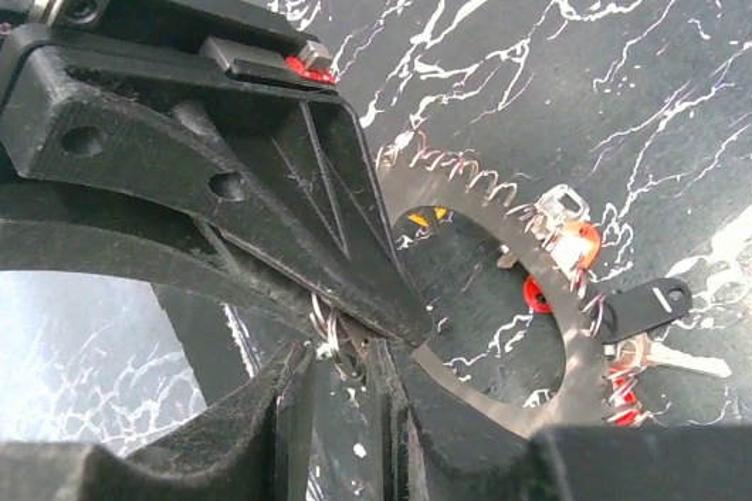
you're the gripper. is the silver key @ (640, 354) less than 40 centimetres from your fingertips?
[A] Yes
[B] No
A
